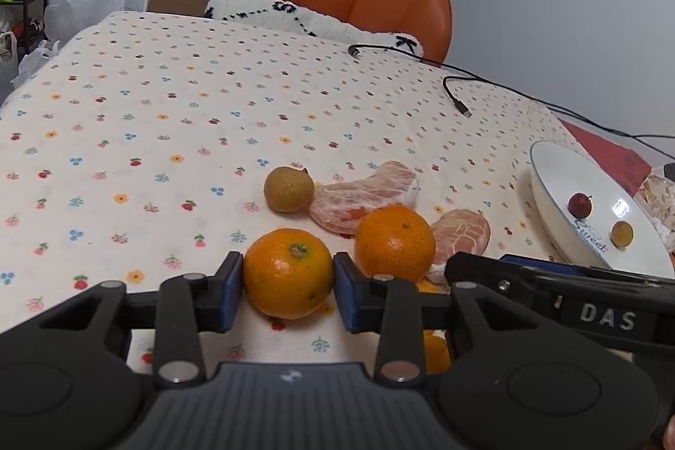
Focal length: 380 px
To reach the white plate located at (563, 172), the orange located at (287, 266) would have to move horizontally in the image, toward the right.
If the small brown fruit located at (289, 188) were picked up and set down at the small red fruit located at (579, 204), it would have traveled across the image to the right.
Against the orange located at (287, 266), in depth from the camera, the white plate located at (563, 172) is farther.
Horizontal move in the image needed to bring the peeled pomelo segment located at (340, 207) to the white plate located at (563, 172): right.
Along the image's vertical axis, the orange located at (287, 266) is displaced from the small brown fruit located at (289, 188) in this direction: down.
